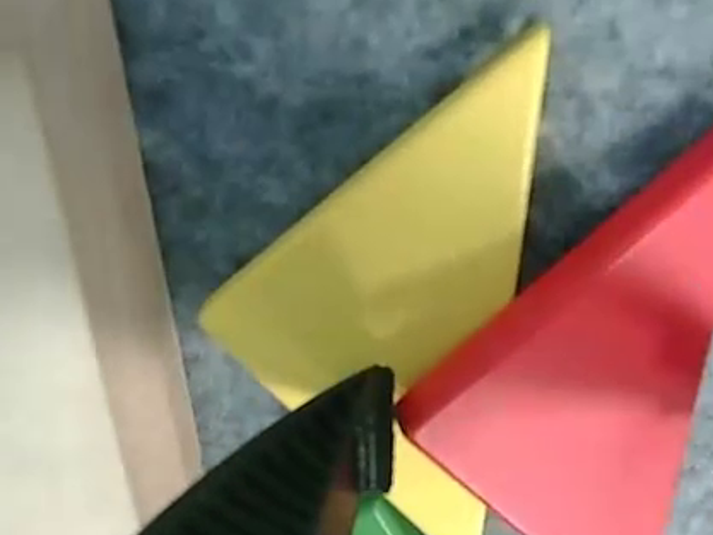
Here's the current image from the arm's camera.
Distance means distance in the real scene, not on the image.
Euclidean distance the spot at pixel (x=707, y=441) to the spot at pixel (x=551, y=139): 62 mm
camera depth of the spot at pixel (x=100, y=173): 120 mm
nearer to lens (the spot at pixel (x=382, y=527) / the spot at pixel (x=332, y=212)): the spot at pixel (x=332, y=212)
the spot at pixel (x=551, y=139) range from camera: 114 mm
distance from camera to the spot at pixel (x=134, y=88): 120 mm
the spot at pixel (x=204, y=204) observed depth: 126 mm
